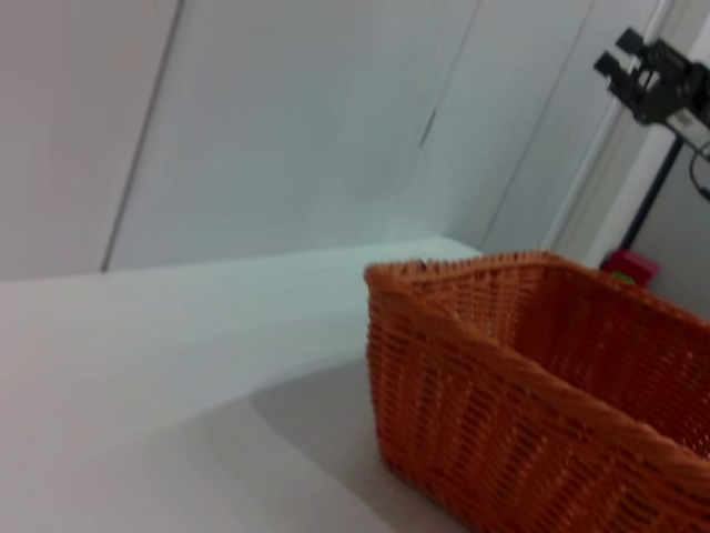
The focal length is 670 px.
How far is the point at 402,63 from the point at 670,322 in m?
0.369

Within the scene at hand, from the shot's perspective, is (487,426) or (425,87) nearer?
(487,426)

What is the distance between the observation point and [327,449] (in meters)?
0.442

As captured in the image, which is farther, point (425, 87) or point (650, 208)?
point (650, 208)

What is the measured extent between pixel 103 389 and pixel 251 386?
103 mm

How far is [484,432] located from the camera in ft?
1.210

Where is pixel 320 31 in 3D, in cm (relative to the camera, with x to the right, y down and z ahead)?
(-2.4, -20.9, 59.8)

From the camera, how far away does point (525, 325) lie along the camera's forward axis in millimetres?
610

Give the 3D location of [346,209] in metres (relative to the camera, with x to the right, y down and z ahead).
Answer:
(-0.001, -0.070, 0.784)

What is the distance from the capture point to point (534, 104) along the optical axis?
1.041 meters

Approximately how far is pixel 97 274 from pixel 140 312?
59 mm

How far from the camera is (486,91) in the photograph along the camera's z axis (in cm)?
89.9

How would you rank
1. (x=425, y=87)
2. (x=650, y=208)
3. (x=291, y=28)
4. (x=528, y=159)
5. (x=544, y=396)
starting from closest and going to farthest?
(x=544, y=396)
(x=291, y=28)
(x=425, y=87)
(x=528, y=159)
(x=650, y=208)

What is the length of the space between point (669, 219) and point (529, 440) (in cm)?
294.0

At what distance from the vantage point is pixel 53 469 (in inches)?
13.52

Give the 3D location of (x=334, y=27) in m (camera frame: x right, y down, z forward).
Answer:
(-0.012, -0.217, 0.609)

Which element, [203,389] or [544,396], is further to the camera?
[203,389]

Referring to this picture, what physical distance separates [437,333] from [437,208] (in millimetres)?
616

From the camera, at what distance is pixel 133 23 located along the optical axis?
1.515 feet

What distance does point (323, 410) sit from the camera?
1.588ft

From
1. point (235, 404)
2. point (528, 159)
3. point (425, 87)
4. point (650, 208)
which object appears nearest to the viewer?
point (235, 404)

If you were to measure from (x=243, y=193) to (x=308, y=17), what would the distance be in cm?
16.6

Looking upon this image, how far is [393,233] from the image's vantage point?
90.2cm
